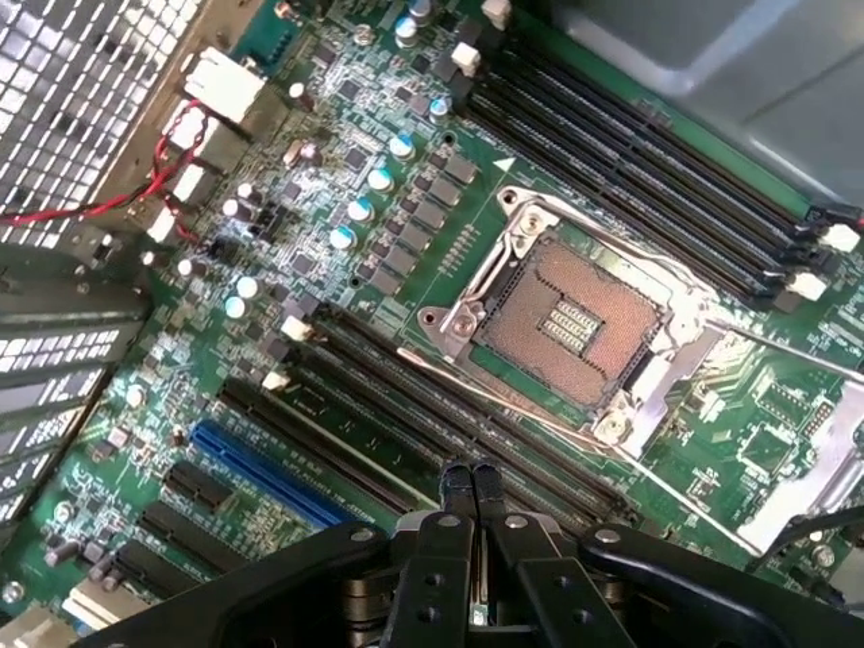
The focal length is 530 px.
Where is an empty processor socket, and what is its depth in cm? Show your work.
Position in the image: (575, 323)
Opposite edges: (505, 283), (634, 365)
Span in the image = sqrt((634 - 505)^2 + (365 - 283)^2) = 153 px
Actual span ≈ 5.9 cm
Depth = focal length * actual span / span in the image = 530 * 5.9 / 153 = 20.4 cm
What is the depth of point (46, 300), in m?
0.17
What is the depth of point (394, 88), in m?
0.21
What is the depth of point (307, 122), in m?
0.21
